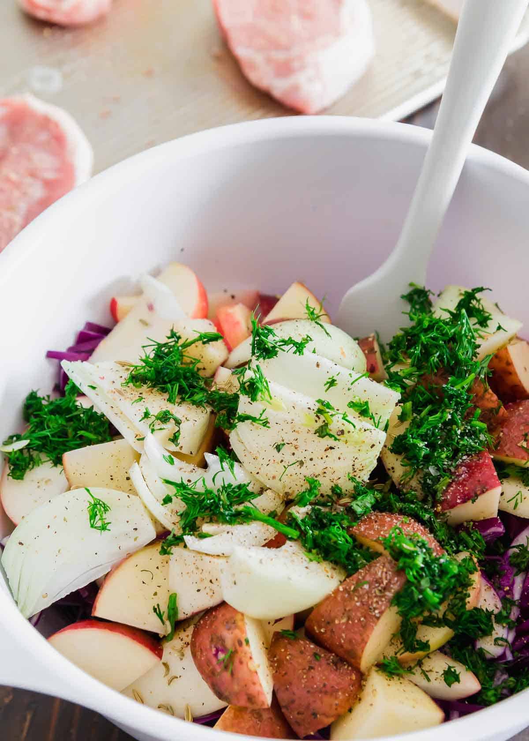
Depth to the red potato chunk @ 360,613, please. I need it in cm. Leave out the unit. 37.7
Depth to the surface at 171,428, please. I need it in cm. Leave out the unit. 42.0
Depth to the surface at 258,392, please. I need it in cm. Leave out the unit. 40.9
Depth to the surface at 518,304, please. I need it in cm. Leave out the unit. 47.8
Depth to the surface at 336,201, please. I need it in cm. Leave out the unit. 49.9
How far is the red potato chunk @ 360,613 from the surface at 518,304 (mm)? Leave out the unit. 171
